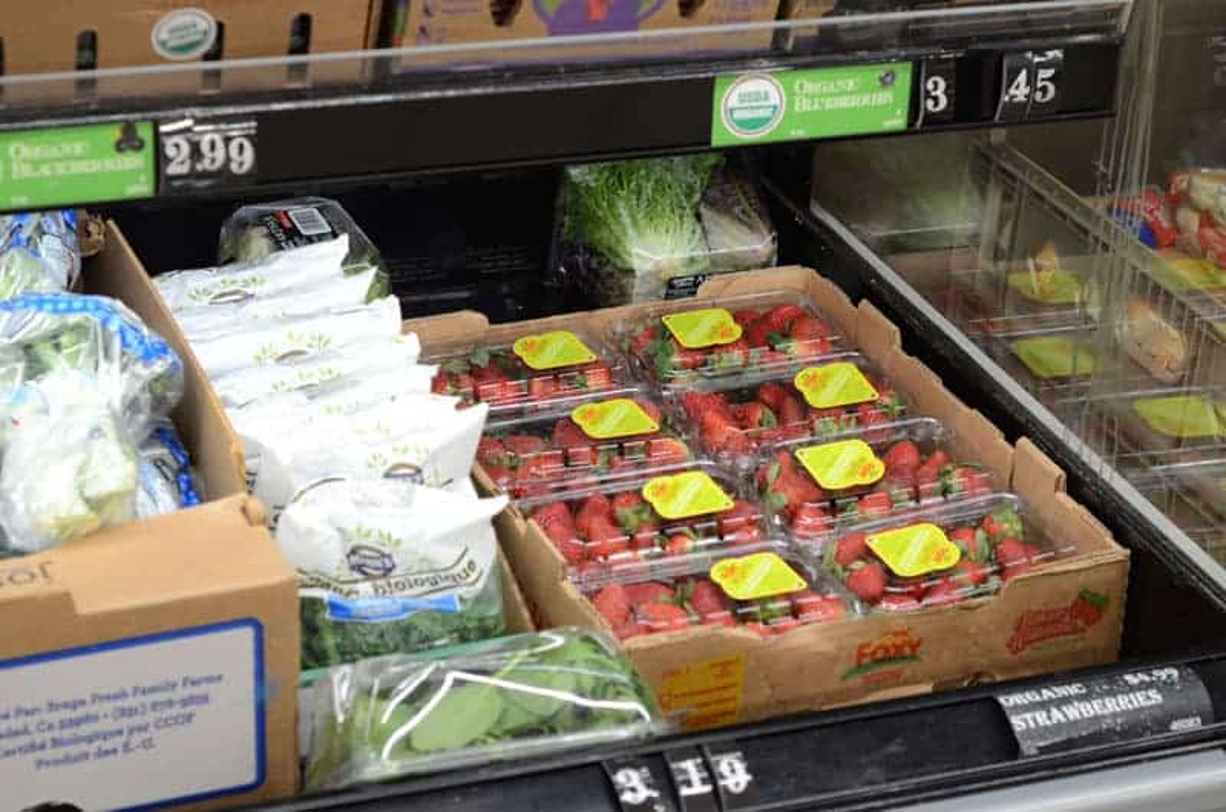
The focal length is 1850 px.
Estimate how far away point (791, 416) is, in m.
2.406
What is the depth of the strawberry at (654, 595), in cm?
204.5
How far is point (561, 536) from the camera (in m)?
2.148
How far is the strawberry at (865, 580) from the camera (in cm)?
206.8
